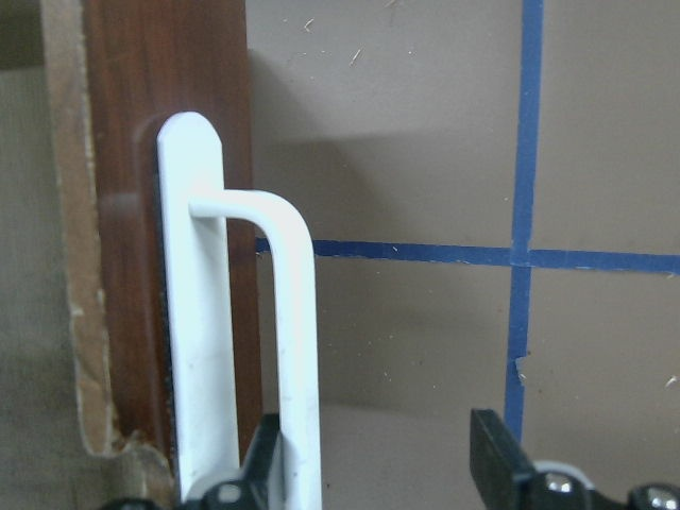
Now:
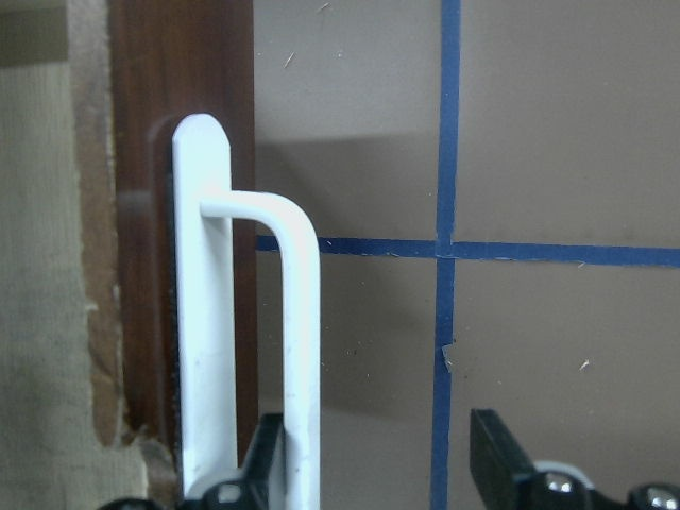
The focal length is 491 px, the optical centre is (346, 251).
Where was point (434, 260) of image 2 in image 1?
[508, 269]
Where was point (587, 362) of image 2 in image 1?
[673, 379]
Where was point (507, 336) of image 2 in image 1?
[586, 349]
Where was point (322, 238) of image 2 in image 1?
[386, 243]
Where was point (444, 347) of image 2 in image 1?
[517, 360]
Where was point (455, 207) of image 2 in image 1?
[532, 213]
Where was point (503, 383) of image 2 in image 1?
[580, 398]
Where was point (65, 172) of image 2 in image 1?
hidden
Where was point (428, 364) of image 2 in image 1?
[500, 377]
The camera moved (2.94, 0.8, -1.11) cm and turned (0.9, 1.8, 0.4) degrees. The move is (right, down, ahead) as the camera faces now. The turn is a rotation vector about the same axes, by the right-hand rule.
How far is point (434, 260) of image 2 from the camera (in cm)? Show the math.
Same point in image 1: (508, 269)
Lens distortion: small
Corrected for the turn = (508, 269) rotated by (-0.9, -1.8, -0.4) degrees = (491, 275)
Parallax in x = 491 - 434 = 57 px
Pixels from centre = 491 - 346 = 145 px
Depth = (focal length · move right - pixels from centre · move ahead) / parallax = (491 · 2.94 - 145 · (-1.11)) / 57 = (1443.54 - (-160.95)) / 57 = 1604.49 / 57 = 28.1 cm
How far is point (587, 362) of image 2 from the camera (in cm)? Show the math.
Same point in image 1: (673, 379)
Lens distortion: small
Corrected for the turn = (673, 379) rotated by (-0.9, -1.8, -0.4) degrees = (653, 382)
Parallax in x = 653 - 587 = 66 px
Pixels from centre = 653 - 346 = 307 px
Depth = (focal length · move right - pixels from centre · move ahead) / parallax = (491 · 2.94 - 307 · (-1.11)) / 66 = (1443.54 - (-340.77)) / 66 = 1784.31 / 66 = 27.0 cm
